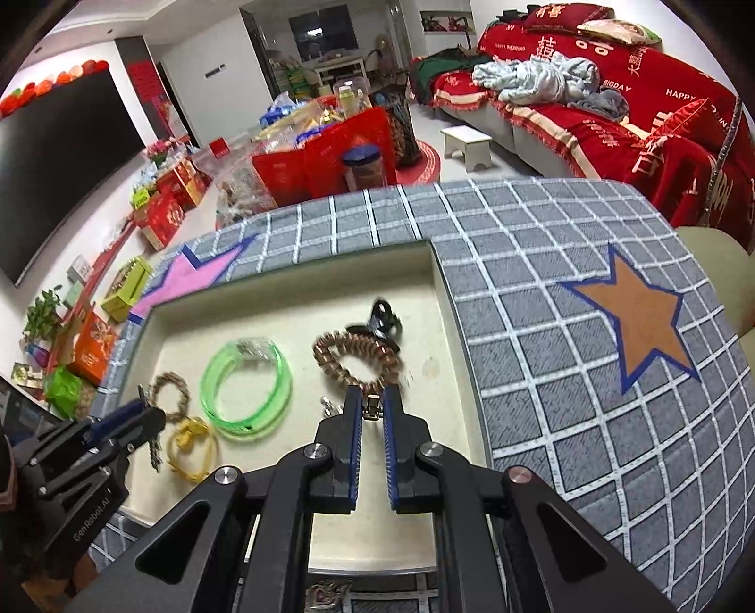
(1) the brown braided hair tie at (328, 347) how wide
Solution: about 3.5 cm
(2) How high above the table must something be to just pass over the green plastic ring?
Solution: about 1.7 cm
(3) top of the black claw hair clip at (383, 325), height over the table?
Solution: about 2.6 cm
